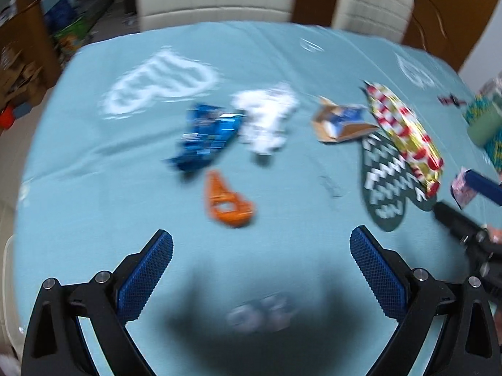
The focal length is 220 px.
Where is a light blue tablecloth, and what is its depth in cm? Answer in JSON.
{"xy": [278, 58], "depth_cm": 33.2}
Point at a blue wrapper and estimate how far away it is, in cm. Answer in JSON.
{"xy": [206, 135], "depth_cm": 19.5}
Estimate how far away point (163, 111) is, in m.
0.23
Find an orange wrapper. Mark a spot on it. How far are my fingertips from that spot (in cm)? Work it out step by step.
Where the fingertips would meet: at (261, 224), depth ≈ 13.1 cm
Orange wrapper: at (227, 201), depth ≈ 18.0 cm
Forward = object depth − fingertip depth = 18.0 − 13.1 = 4.9 cm
Right of the fingertips ≈ -2.8 cm
Down from the fingertips ≈ -0.6 cm
Distance = √(forward² + right² + down²) = √(4.9² + (-2.8)² + (-0.6)²) = 5.7 cm
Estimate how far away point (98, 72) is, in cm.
26.2
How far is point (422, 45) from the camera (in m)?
1.05
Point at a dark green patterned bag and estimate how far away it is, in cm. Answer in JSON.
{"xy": [385, 180], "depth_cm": 23.1}
